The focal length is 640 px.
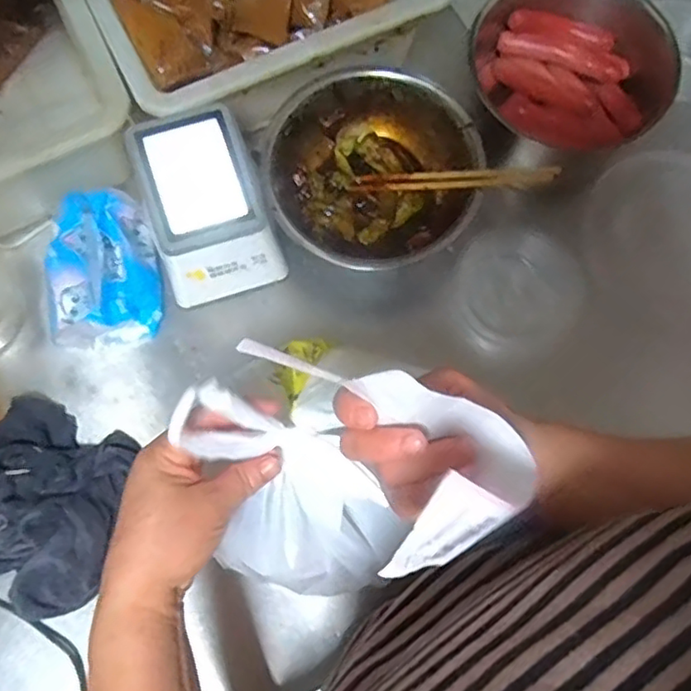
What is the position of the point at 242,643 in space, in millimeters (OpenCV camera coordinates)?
(-84, 242, 508)

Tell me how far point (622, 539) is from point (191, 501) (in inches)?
8.60

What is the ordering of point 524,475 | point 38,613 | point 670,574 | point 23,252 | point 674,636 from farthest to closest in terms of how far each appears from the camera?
point 23,252 → point 38,613 → point 524,475 → point 670,574 → point 674,636

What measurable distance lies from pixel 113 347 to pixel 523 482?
377mm

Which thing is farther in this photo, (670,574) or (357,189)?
(357,189)

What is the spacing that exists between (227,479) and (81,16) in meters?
0.400

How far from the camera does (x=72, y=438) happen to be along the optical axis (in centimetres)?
53.9

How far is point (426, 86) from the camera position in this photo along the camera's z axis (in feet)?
1.835

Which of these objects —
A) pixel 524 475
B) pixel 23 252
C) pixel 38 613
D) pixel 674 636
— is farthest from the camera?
pixel 23 252

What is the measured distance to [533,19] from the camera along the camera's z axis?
1.910 feet

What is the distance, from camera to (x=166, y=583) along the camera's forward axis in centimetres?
34.0

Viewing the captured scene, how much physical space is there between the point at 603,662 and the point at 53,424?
1.540 ft

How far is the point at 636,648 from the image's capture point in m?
0.217

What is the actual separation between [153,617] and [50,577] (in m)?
0.209

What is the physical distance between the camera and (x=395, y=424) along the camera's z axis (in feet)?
1.097

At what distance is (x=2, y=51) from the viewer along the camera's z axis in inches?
24.34

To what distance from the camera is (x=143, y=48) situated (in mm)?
528

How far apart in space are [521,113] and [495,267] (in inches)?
5.60

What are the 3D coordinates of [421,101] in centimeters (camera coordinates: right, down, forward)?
(6.7, -21.3, 56.8)

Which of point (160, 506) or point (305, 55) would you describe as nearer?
point (160, 506)

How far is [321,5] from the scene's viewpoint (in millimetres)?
593

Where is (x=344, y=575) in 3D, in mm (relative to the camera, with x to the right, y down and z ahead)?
(-1, 154, 421)
